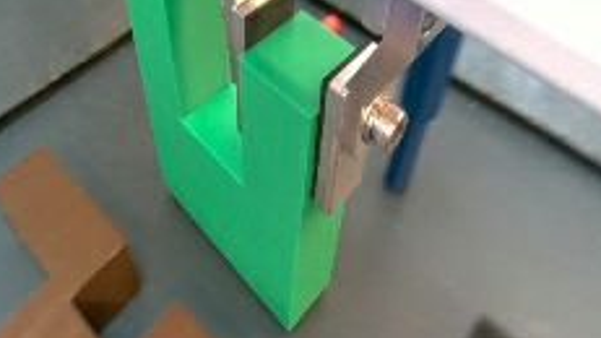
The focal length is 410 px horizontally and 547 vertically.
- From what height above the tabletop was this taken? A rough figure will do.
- about 180 mm
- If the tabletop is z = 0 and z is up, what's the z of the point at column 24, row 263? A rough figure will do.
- about 0 mm
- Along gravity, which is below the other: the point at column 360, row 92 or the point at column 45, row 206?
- the point at column 45, row 206
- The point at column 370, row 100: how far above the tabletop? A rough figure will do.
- about 105 mm
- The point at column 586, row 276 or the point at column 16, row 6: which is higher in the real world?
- the point at column 16, row 6
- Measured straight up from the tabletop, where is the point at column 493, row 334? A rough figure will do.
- about 36 mm
